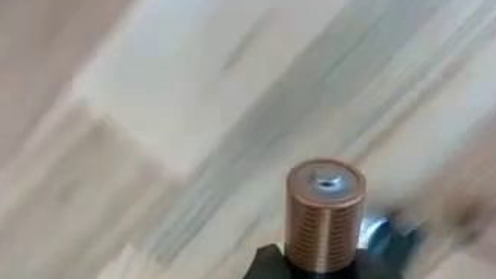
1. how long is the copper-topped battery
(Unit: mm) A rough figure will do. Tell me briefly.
close to 20 mm
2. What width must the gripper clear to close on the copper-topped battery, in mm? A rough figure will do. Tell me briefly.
Looks like 13 mm.
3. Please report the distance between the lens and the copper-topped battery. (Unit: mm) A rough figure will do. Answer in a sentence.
The camera is 87 mm from the copper-topped battery.
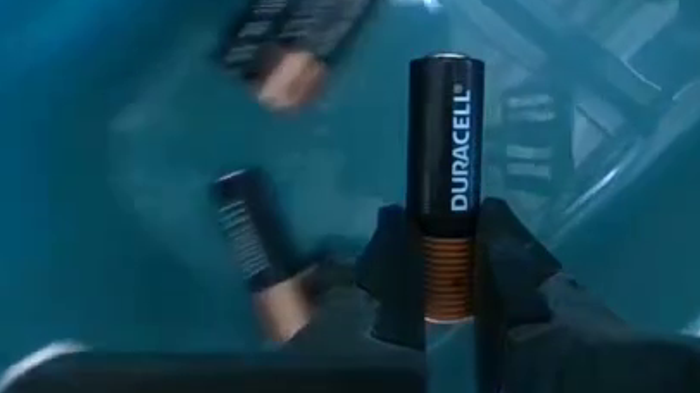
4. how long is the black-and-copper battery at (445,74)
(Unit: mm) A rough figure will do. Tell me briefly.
close to 45 mm
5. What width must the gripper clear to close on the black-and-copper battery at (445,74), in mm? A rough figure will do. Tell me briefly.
Looks like 13 mm.
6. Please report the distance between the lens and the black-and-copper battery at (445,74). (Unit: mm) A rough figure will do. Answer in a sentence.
The camera is 97 mm from the black-and-copper battery at (445,74).
